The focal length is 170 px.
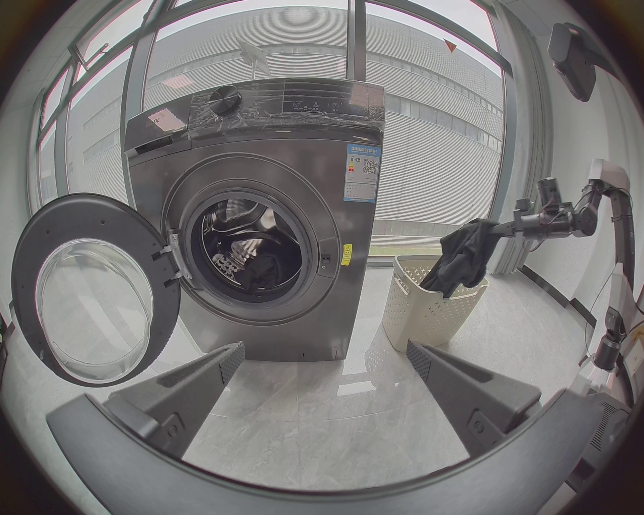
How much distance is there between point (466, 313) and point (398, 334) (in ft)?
0.99

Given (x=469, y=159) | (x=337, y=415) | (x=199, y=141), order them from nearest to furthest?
1. (x=199, y=141)
2. (x=337, y=415)
3. (x=469, y=159)

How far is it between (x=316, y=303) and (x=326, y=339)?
169mm

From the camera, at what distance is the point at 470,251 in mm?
342

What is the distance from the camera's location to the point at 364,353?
65.4 centimetres

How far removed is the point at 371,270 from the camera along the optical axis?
48.56 inches

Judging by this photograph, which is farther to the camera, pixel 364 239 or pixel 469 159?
pixel 469 159

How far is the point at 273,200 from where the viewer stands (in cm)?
32.8

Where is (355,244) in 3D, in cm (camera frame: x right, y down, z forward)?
(7.5, -2.7, 38.0)

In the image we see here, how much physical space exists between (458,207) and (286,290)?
4.895 ft

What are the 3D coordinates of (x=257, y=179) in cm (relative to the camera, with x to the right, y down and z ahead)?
(-12.5, -15.1, 30.9)

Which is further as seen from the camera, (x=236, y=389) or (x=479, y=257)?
(x=236, y=389)

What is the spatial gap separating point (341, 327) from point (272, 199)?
0.41 metres

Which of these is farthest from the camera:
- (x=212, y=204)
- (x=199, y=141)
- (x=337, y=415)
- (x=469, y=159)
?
(x=469, y=159)

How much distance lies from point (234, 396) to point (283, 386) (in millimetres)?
179

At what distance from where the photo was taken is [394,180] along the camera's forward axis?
1045 mm

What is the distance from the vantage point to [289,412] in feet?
1.45

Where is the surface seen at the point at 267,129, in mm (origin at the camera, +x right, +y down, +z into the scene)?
(-96, -225, 258)

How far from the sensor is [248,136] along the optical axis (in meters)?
0.26

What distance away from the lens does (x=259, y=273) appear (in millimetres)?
499

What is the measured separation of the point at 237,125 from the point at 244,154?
0.180 ft

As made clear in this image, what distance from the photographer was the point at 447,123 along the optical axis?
2.832 ft

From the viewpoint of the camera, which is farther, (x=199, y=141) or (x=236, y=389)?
(x=236, y=389)
